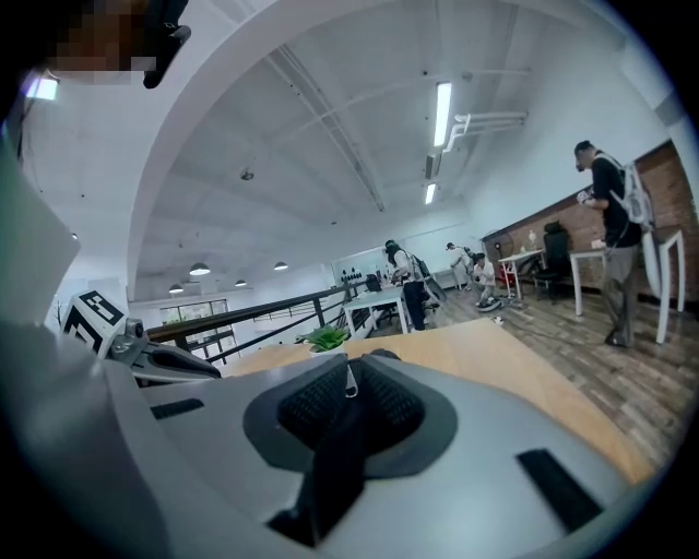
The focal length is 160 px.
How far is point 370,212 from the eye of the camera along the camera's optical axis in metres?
5.95

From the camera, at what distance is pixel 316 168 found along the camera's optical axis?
322.2 cm

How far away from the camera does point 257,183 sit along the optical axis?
3.15 meters

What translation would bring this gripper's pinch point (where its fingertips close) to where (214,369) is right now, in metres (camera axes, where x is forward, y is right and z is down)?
(0.050, -0.167, 0.067)

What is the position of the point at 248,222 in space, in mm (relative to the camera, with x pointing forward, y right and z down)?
(4410, -3118, -1621)

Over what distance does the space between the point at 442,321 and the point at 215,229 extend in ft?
20.61

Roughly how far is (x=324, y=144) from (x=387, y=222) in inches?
145.91

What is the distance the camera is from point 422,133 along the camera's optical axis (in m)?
2.42

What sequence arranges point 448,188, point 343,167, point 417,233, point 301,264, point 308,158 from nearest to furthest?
1. point 308,158
2. point 343,167
3. point 448,188
4. point 417,233
5. point 301,264

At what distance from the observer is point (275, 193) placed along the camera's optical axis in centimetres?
370.4

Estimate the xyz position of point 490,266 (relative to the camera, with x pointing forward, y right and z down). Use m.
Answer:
(2.530, 2.605, -0.158)

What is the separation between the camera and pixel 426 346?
0.48 m

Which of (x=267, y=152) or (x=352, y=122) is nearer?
(x=352, y=122)

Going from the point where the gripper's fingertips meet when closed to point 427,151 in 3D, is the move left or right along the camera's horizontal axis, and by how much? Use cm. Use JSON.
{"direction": "right", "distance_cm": 168.8}

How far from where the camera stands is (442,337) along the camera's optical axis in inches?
19.86

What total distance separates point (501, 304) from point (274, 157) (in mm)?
4902

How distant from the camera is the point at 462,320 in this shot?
2.33 metres

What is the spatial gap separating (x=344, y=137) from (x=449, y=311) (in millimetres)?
3742

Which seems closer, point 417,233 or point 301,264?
point 417,233

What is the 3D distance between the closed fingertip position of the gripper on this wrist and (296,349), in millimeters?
785

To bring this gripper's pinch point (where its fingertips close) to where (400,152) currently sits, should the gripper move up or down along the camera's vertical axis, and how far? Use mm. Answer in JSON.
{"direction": "up", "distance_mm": 2695}

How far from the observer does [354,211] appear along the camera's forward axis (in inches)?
223.45

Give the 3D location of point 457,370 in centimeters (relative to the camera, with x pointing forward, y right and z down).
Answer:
(31.6, 24.8, 22.4)

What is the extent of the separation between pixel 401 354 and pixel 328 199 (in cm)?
487.1

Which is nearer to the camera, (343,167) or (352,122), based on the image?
(352,122)

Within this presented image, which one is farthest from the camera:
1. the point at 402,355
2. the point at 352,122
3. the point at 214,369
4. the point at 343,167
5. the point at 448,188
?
the point at 448,188

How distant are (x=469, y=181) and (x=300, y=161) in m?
4.56
